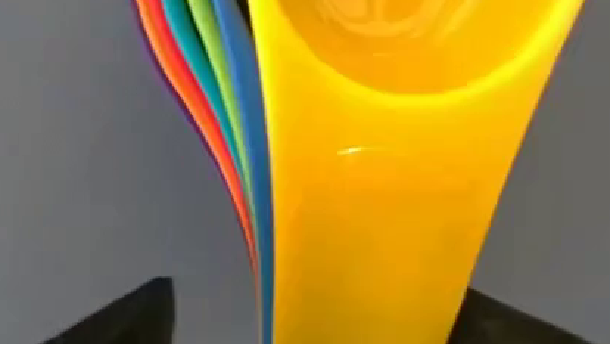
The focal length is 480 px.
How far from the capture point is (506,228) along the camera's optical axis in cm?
16.5

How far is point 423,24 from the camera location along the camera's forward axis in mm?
73

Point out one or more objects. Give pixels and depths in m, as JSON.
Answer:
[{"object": "yellow handle", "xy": [374, 284], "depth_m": 0.079}]

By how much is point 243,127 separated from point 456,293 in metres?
0.045

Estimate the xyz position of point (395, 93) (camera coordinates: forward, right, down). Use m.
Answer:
(0.066, 0.012, -0.010)

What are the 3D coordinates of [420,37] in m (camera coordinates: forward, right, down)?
(0.073, 0.016, -0.019)

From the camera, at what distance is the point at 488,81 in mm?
67

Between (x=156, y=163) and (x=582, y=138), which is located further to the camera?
(x=582, y=138)

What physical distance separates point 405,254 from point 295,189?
0.85 inches

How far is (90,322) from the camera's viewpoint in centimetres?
7.5

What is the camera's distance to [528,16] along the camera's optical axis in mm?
66

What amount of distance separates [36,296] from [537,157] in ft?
0.546

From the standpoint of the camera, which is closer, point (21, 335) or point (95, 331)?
point (95, 331)

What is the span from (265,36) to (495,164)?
38mm

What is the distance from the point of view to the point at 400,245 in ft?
0.249

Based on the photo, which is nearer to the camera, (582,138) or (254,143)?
(254,143)

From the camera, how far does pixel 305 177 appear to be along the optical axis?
6.9cm

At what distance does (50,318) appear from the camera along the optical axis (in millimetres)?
141
